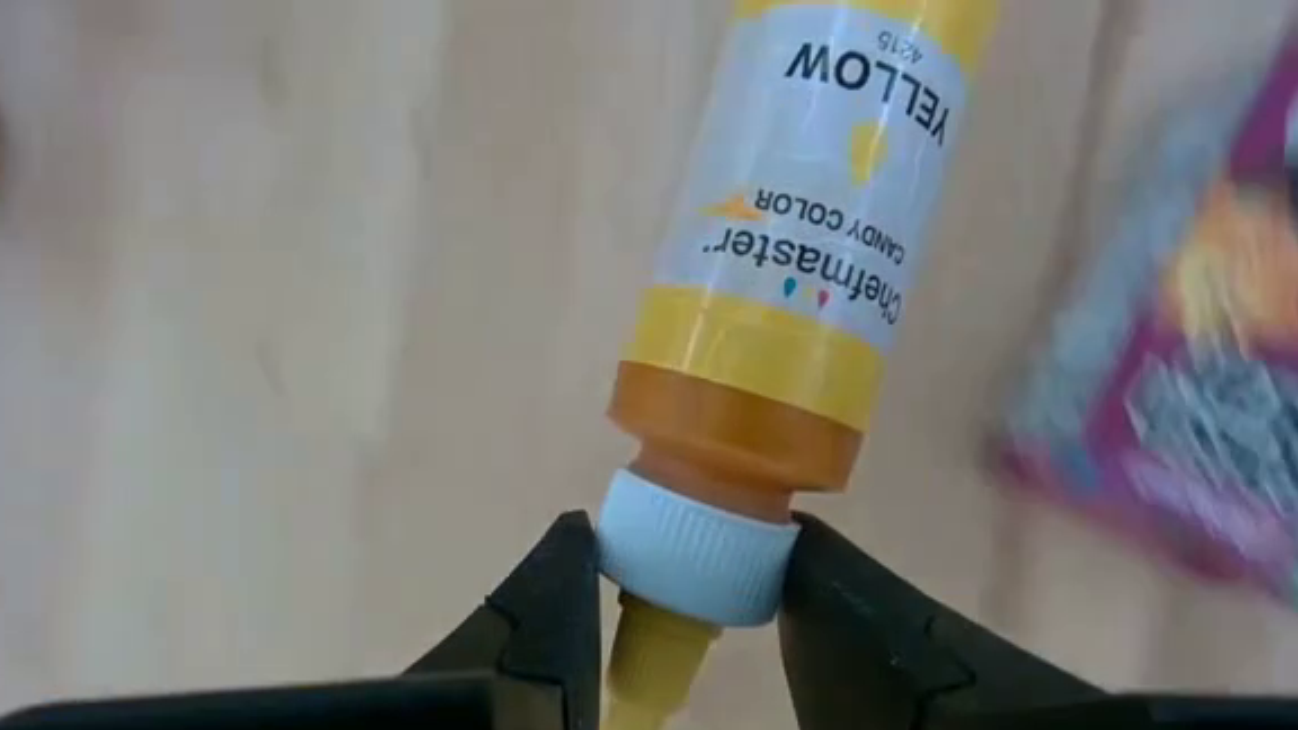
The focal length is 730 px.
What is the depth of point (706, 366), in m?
0.09
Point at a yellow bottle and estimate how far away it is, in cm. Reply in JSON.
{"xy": [749, 372], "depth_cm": 9.0}
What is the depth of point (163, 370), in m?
0.22
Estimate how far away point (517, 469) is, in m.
0.22
